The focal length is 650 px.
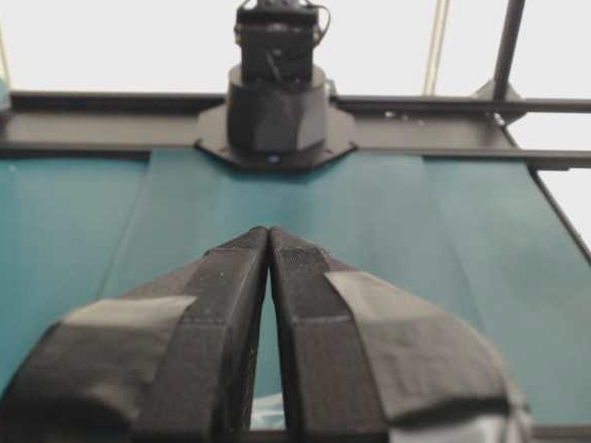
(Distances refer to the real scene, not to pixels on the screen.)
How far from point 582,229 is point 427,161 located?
19.5 cm

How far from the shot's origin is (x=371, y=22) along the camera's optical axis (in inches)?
48.96

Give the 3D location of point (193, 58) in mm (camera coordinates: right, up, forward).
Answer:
(-203, 327, 1286)

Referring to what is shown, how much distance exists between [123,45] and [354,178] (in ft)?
2.419

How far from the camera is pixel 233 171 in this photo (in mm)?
755

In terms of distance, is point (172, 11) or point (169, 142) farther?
point (172, 11)

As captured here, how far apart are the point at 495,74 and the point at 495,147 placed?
15.0 centimetres

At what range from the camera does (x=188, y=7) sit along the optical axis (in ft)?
4.028

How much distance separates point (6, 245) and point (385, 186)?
0.401m

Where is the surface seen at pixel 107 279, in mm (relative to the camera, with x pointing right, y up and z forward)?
(-171, -53, 587)

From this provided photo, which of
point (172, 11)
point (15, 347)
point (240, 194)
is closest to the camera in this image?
point (15, 347)

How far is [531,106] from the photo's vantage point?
908 mm

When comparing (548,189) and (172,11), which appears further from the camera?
(172,11)

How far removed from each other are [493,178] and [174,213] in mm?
368

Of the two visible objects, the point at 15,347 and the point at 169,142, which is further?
the point at 169,142

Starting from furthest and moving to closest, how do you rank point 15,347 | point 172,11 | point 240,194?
point 172,11, point 240,194, point 15,347

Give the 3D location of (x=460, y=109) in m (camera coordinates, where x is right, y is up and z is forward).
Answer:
(0.230, 0.157, 0.906)

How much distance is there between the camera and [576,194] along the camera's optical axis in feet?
2.410

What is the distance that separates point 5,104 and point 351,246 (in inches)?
22.59

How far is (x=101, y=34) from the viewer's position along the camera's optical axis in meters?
1.264

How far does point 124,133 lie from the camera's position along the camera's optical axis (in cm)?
84.3

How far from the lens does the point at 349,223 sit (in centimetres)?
66.6

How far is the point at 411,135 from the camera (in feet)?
2.759
